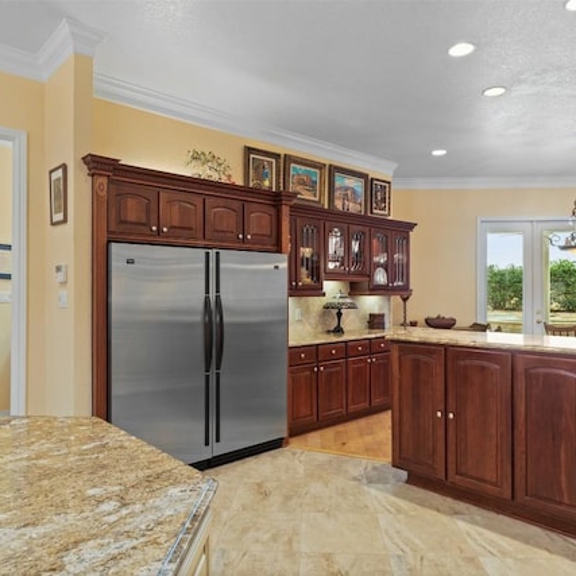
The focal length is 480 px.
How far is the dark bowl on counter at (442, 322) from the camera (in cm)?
608.2
